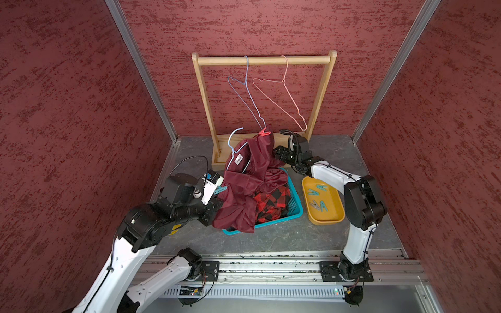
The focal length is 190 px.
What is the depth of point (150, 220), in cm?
38.1
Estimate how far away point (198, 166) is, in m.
1.101
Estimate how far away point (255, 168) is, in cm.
65.9
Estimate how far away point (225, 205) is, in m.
0.630
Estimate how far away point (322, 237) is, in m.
0.846
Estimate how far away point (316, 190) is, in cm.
98.4
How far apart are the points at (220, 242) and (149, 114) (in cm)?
73.4
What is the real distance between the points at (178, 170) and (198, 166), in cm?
11.4
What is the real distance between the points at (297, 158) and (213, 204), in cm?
39.4
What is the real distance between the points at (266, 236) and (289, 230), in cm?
11.2
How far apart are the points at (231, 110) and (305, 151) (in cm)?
54.6
